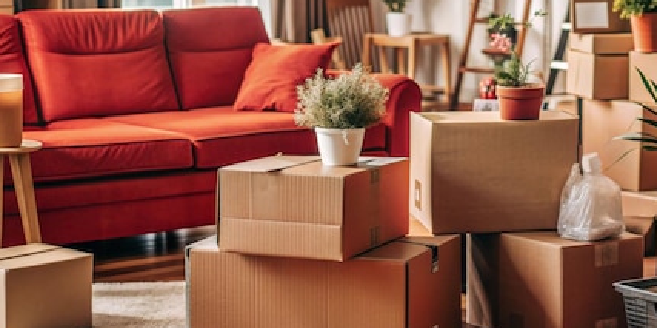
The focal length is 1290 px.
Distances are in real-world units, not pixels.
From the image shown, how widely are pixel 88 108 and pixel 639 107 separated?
222 centimetres

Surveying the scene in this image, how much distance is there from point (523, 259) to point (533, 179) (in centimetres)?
25

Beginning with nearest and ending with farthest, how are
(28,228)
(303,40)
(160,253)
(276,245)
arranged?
(276,245)
(28,228)
(160,253)
(303,40)

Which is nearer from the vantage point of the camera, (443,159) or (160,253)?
(443,159)

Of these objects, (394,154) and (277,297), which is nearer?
(277,297)

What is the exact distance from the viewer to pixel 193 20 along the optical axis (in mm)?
5779

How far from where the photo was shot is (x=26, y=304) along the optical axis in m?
3.75

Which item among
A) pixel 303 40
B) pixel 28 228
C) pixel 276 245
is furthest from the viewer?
pixel 303 40

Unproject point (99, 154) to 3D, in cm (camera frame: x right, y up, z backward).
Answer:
(-82, 3, -467)

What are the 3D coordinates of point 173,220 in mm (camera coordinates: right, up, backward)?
(-582, -213, -4864)

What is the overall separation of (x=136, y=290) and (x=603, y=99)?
6.74 ft

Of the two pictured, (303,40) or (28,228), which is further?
(303,40)

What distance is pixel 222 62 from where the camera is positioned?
5.74 m

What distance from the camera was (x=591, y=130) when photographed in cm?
525

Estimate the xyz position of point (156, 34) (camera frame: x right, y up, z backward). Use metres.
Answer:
(-0.75, 0.56, -5.65)

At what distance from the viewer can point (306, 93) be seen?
3730 millimetres

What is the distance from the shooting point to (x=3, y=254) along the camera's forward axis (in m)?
3.89

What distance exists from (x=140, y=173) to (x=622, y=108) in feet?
6.21

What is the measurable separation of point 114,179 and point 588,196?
1843mm

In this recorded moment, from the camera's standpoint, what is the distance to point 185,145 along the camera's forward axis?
486 cm

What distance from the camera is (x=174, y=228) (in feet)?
16.0

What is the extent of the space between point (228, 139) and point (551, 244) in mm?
1690

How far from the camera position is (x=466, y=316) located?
4058 millimetres
